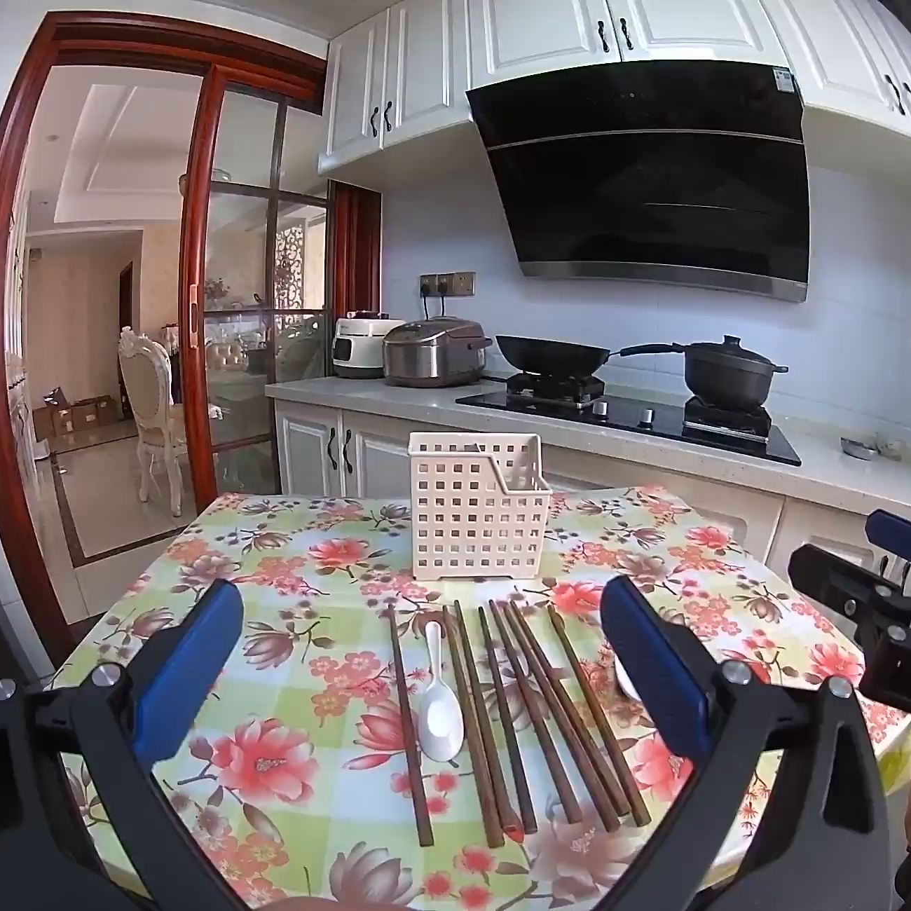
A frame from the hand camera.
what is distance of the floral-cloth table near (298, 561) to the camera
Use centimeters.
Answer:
49.8
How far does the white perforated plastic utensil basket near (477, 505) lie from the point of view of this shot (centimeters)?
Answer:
43.6
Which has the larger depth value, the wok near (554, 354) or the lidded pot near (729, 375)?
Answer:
wok
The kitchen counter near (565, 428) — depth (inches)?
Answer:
31.4
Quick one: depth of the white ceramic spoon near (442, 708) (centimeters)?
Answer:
27.0
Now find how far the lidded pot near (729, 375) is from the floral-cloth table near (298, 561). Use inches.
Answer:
35.0
